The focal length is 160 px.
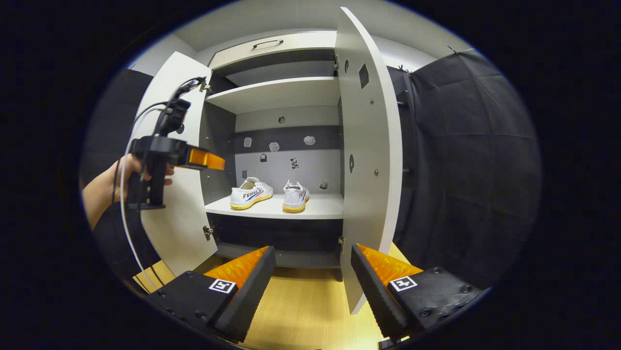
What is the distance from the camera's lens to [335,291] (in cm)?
38.8

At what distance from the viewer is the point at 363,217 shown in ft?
0.715

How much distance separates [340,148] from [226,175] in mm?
499

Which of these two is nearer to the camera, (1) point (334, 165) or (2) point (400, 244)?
(1) point (334, 165)

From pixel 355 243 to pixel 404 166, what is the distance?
801 millimetres

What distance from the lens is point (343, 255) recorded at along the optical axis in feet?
1.171

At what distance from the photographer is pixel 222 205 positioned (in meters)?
0.462

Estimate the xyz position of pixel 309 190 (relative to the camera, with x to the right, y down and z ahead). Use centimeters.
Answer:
(-1.1, 5.4, 68.0)

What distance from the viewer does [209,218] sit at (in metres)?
0.447

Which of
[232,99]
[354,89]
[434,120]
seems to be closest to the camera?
[354,89]

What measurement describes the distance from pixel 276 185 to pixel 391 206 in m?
0.599

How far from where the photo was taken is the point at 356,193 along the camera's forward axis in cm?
26.3

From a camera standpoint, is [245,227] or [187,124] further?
[245,227]

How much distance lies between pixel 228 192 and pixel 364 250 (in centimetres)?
64.3

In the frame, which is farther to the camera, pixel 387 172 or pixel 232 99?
pixel 232 99

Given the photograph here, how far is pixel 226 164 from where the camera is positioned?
1.952 ft

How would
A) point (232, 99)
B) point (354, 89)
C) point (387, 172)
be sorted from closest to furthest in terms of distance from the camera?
point (387, 172)
point (354, 89)
point (232, 99)

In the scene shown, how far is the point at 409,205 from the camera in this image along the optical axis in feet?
2.891

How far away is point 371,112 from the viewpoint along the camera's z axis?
0.560 feet

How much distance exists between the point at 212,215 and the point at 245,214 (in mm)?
178

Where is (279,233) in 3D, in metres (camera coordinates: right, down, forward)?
(-0.141, 0.266, 0.624)

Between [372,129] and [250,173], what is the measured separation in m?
0.627

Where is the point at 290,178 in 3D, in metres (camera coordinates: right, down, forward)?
(-0.094, -0.006, 0.677)
